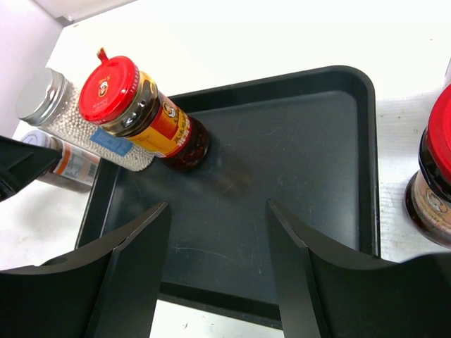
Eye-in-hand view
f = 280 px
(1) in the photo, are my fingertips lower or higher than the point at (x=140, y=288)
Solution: The fingertips are higher in the photo.
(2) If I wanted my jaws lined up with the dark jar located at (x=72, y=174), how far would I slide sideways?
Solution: Just about 0.200 meters left.
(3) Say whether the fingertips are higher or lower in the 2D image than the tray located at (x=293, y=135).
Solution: The fingertips are lower in the 2D image.
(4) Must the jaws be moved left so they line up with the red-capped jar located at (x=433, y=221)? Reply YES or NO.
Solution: NO
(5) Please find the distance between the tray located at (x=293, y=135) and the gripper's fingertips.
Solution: It measures 0.169 meters.
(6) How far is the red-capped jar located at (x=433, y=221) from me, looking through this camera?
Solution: Around 0.172 meters.
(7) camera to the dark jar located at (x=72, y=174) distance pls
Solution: Somewhere near 0.369 meters.
